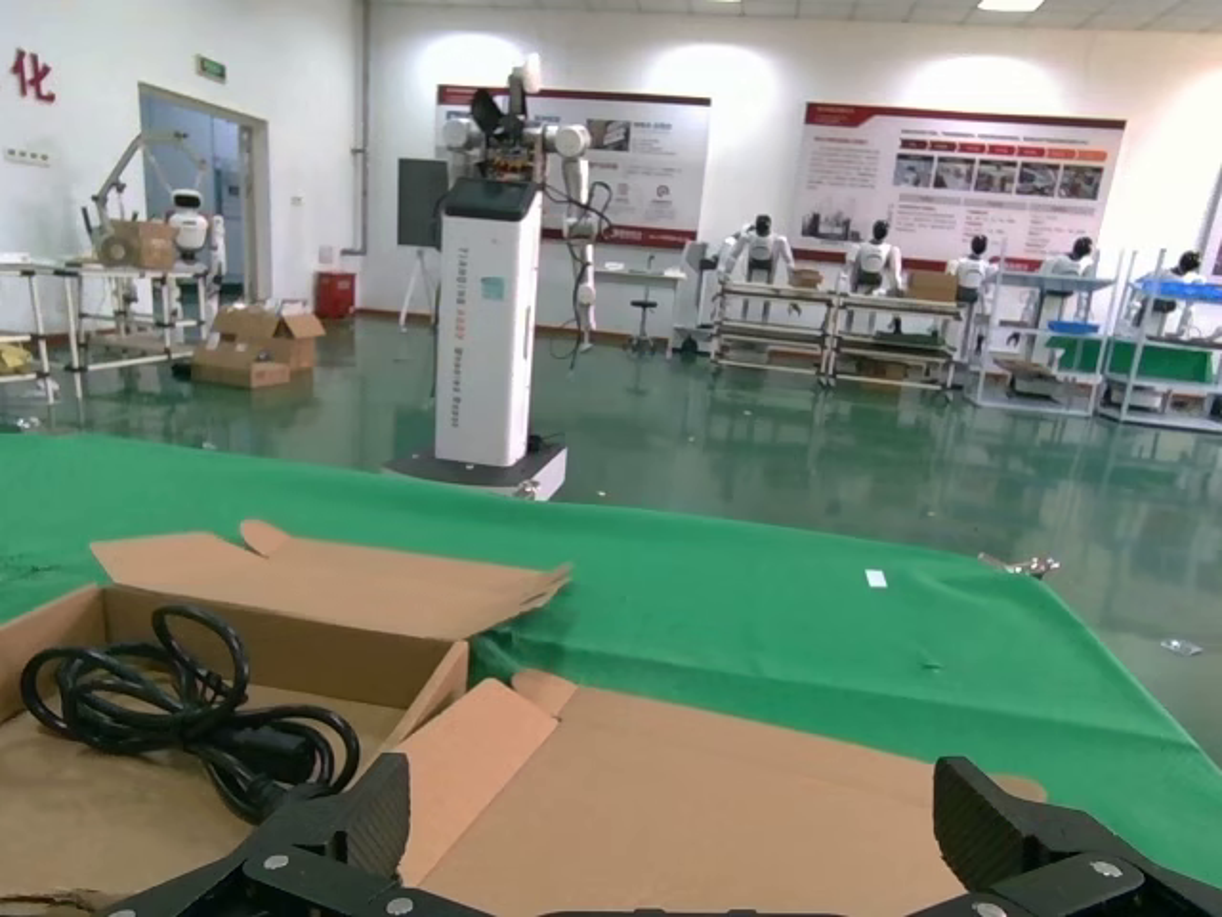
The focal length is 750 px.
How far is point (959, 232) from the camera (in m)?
6.351
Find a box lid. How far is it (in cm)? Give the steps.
Pixel: (409, 593)
Endpoints: (98, 542), (533, 608)
Size in the image = √((533 − 98)² + (608 − 542)²) = 440 px
Actual size ≈ 30.9 cm
Distance from the camera = focal length × actual size ÷ size in the image = 750 × 30.9 ÷ 440 = 52.7 cm
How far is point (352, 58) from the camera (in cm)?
675.9
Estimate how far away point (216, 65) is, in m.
5.539
